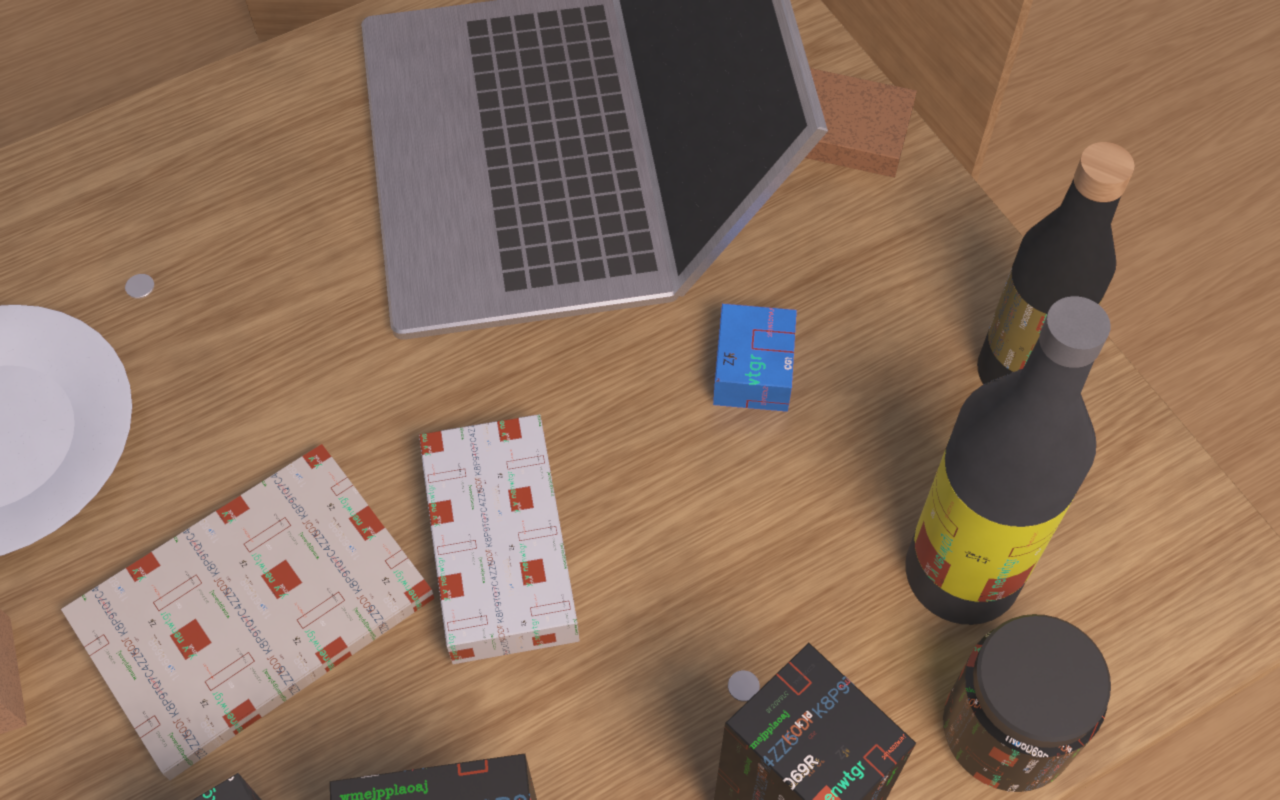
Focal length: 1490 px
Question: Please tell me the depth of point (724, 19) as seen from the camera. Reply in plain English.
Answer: The camera depth at point (724, 19) is 104.9 centimetres.

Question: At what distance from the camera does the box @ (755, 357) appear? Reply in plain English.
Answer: The distance between the camera and the box @ (755, 357) comes out to 101.7 centimetres.

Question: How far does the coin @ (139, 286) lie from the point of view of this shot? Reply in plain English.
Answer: By my estimate, the coin @ (139, 286) is 108.8 centimetres from the camera.

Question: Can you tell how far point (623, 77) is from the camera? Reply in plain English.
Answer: Measured from the camera, point (623, 77) is 117.1 centimetres away.

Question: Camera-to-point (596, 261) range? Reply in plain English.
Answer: Point (596, 261) is at a depth of 108.3 centimetres.

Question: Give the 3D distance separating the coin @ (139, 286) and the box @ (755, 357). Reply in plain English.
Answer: The actual distance between the coin @ (139, 286) and the box @ (755, 357) is close to 45.2 centimetres.

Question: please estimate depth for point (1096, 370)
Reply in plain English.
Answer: The z-distance from the camera to point (1096, 370) is 105.1 centimetres.

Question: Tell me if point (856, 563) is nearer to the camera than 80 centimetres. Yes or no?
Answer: no

